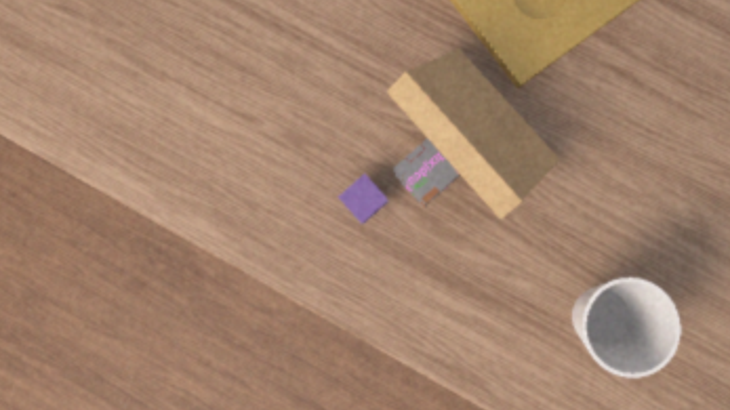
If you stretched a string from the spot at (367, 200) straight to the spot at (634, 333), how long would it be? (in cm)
28

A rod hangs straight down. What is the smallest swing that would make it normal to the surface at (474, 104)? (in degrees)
55

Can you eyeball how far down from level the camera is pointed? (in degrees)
86

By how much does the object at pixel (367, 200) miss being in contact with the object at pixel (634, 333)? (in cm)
20

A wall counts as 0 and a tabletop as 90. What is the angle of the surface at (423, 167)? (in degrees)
90

